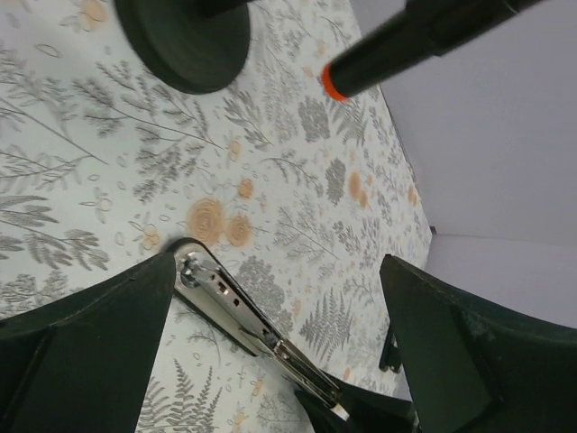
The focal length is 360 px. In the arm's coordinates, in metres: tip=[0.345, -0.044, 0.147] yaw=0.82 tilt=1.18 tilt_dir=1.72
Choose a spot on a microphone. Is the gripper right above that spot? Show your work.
Microphone: pixel (431, 27)
Going straight down, the gripper lands at: (107, 239)
Offset right in the image ~ 0.085 m
Offset up in the image ~ 0.119 m
Image right, in the arm's axes = (cos(yaw), sin(yaw)) = (cos(0.82), sin(0.82)) = (0.682, 0.731)
Image up, in the arm's axes = (-sin(yaw), cos(yaw)) = (-0.731, 0.682)
Move = offset right * image right + offset up * image up = 0.085 * (0.682, 0.731) + 0.119 * (-0.731, 0.682) = (-0.029, 0.143) m
New position = tip + move = (0.345, -0.044) + (-0.029, 0.143) = (0.316, 0.099) m
Distance to move = sqrt((-0.029)**2 + 0.143**2) = 0.146 m
Lined up (within 0.02 m)? 0.146 >= 0.02, so no
